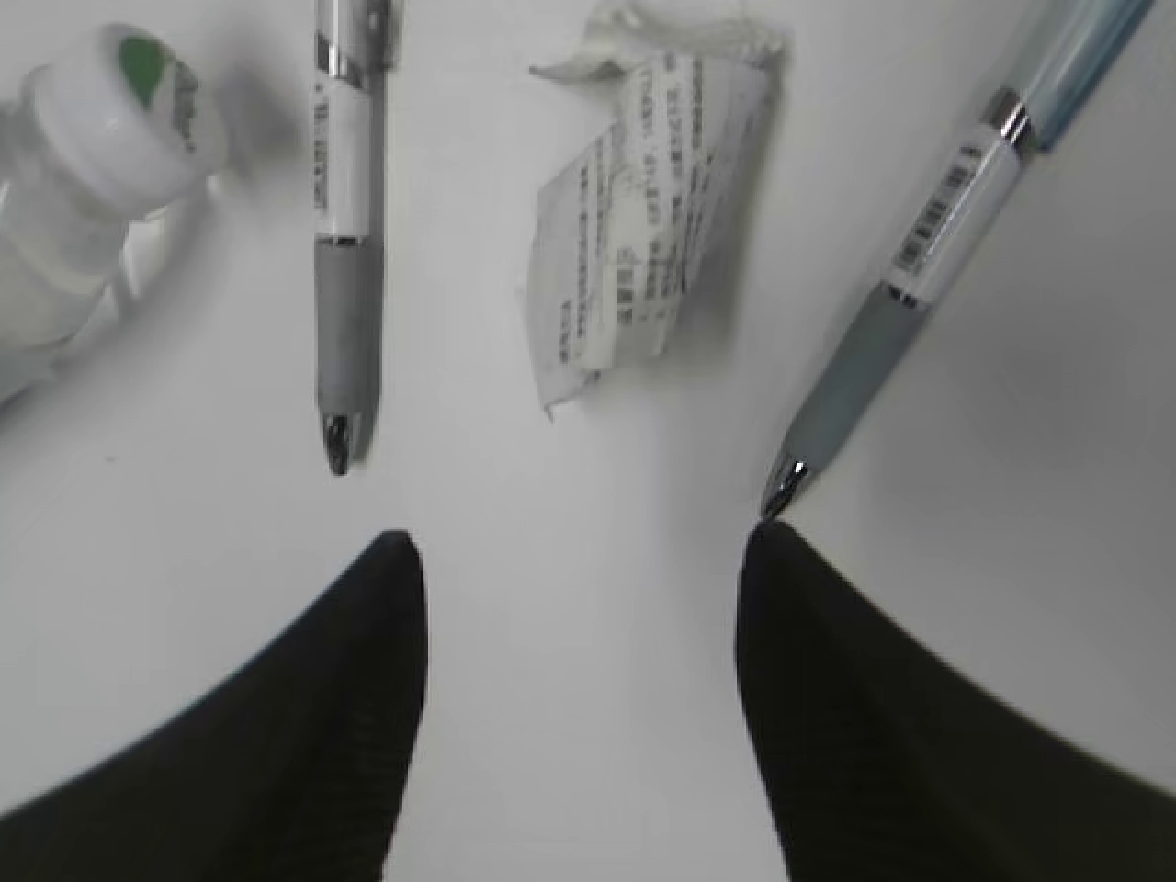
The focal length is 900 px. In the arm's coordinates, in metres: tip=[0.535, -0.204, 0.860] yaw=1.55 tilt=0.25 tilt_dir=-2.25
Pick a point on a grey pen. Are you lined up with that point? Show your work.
Grey pen: at (357, 35)
Spot straight below the gripper: (650, 423)
Error right in the picture ≈ -0.060 m
Error up in the picture ≈ 0.080 m
Picture right, in the arm's axes = (cos(yaw), sin(yaw)) = (cos(1.55), sin(1.55)) = (0.021, 1.000)
Picture up, in the arm's axes = (-sin(yaw), cos(yaw)) = (-1.000, 0.021)
Move = error right × picture right + error up × picture up = -0.060 × (0.021, 1.000) + 0.080 × (-1.000, 0.021) = (-0.081, -0.058) m
Goal = tip + move = (0.535, -0.204) + (-0.081, -0.058) = (0.454, -0.262) m
Length of the move = √((-0.081)² + (-0.058)²) = 0.100 m
Lined up (within 0.02 m)? 0.100 ≥ 0.02, so no
